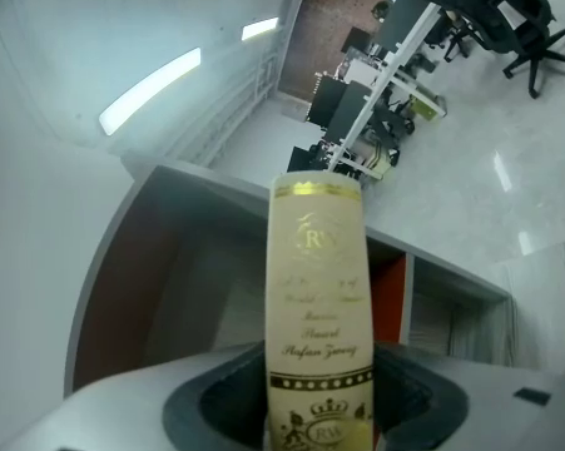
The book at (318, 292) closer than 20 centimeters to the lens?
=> Yes
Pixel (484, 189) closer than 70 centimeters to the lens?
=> No
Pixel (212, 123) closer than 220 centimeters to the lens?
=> No
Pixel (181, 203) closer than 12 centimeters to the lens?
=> No
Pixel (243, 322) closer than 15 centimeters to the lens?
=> No
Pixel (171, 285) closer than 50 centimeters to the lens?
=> Yes
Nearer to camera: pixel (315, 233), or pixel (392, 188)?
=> Pixel (315, 233)
